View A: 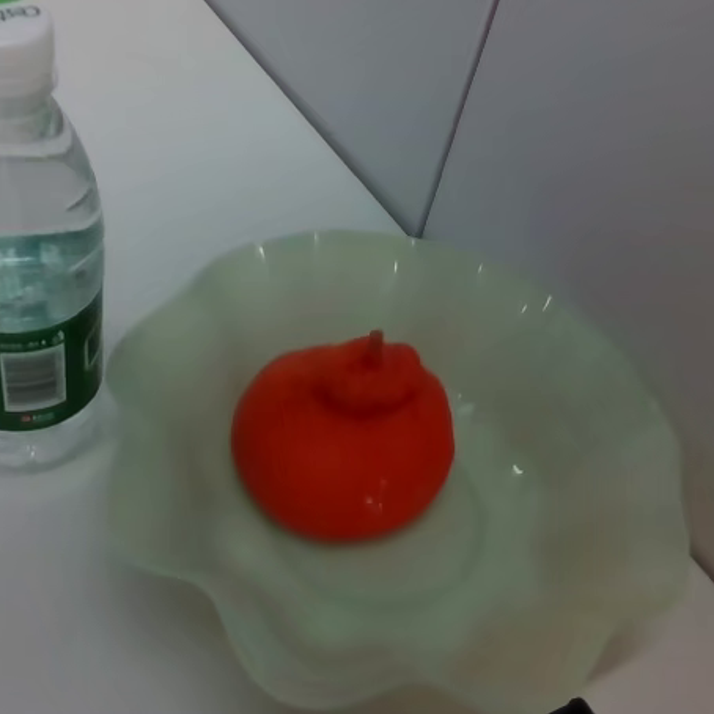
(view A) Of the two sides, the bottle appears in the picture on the left.
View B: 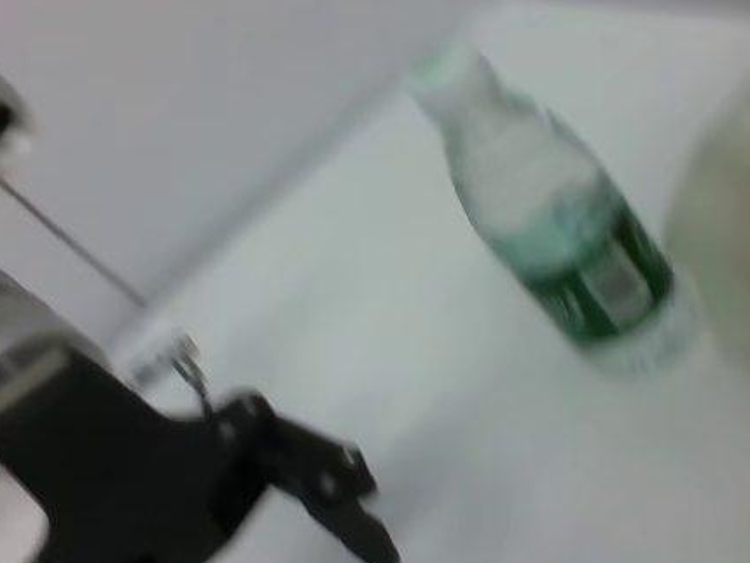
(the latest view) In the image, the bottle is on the right.
